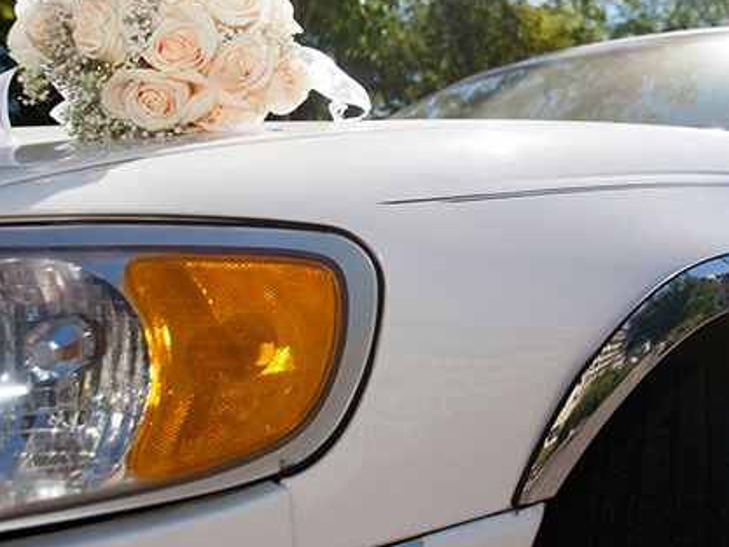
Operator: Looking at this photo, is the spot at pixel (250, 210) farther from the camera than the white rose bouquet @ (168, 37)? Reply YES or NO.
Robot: NO.
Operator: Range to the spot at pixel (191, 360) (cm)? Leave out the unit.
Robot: 52.4
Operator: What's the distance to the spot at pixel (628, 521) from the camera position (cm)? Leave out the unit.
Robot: 68.5
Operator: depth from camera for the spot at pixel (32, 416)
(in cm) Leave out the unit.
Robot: 49.0
